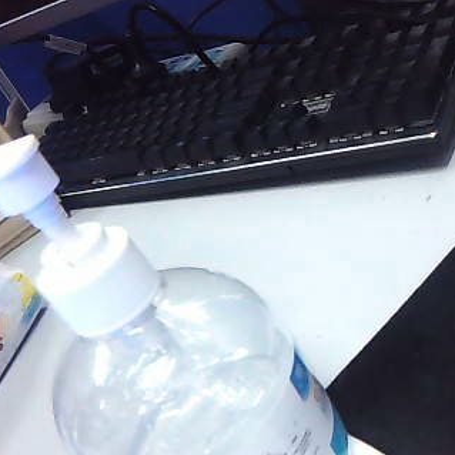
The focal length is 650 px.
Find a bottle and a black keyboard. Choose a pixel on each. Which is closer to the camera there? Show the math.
Bottle: pixel (193, 414), depth ~ 19.5 cm
Black keyboard: pixel (364, 94), depth ~ 40.9 cm
Comparison: 19.5 < 40.9
Closer: bottle
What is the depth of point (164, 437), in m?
0.19
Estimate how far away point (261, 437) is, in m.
0.20
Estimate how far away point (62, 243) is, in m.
0.19
